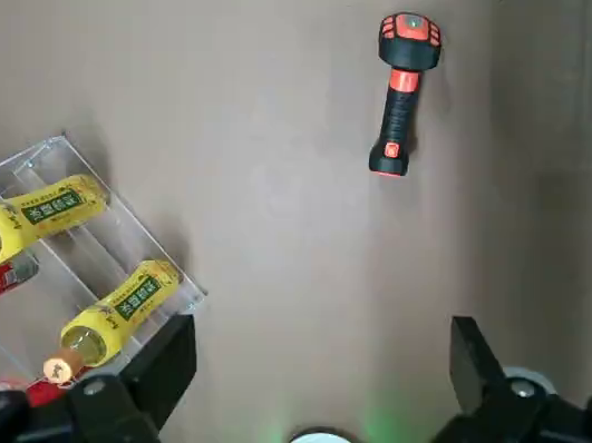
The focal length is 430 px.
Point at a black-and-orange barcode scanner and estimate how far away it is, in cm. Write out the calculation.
Position in the image: (399, 92)
Edges: (400, 175), (412, 14)
Size in the image = √((412 − 400)² + (175 − 14)²) = 161 px
Real size ≈ 18.4 cm
Distance from the camera = focal length × real size ÷ size in the image = 430 × 18.4 ÷ 161 = 49.1 cm
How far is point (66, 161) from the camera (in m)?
0.612
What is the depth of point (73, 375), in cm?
47.3
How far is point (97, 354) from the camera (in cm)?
49.1
